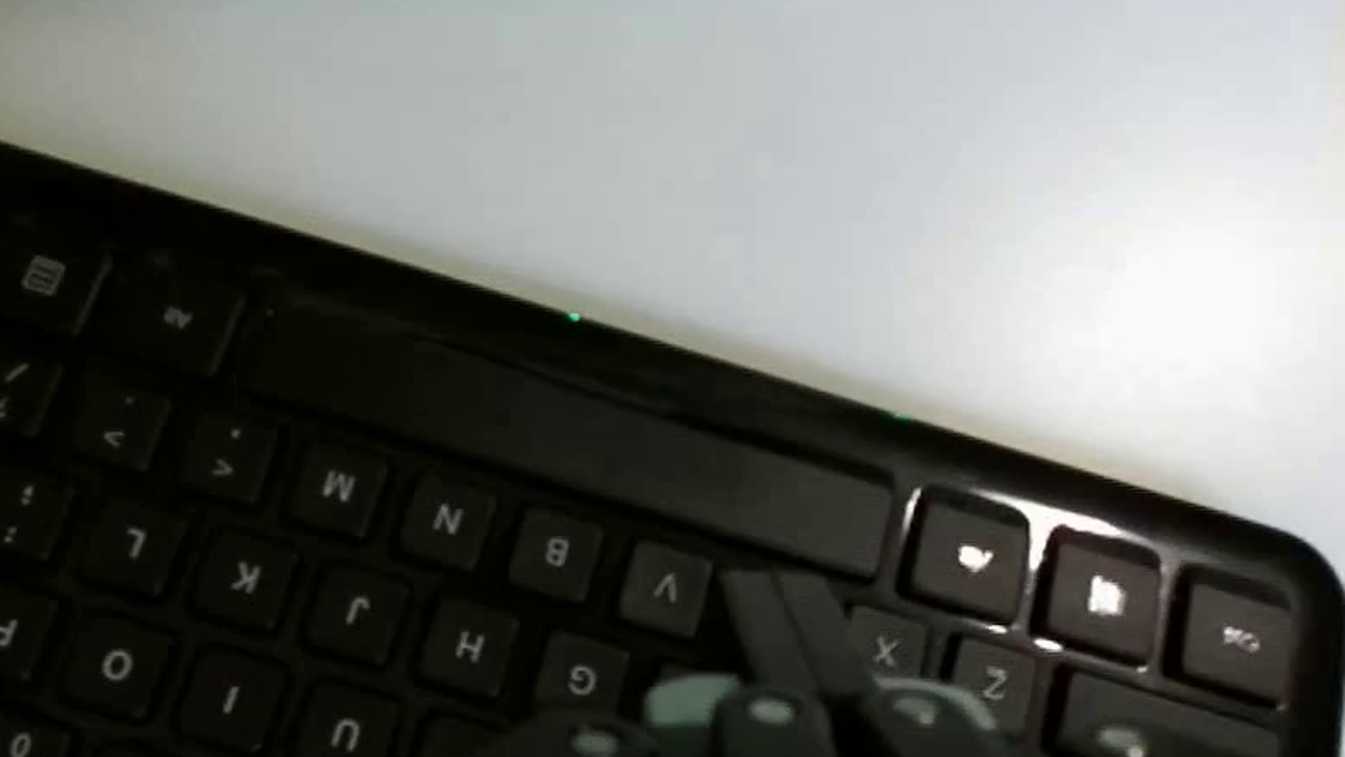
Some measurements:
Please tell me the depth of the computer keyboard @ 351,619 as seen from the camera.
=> Roughly 20.4 centimetres.
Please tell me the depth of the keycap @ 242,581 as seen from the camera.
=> Roughly 20.4 centimetres.
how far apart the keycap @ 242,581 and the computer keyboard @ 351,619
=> 1.9 centimetres or so.
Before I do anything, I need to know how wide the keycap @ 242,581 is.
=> The keycap @ 242,581: about 1.4 centimetres.
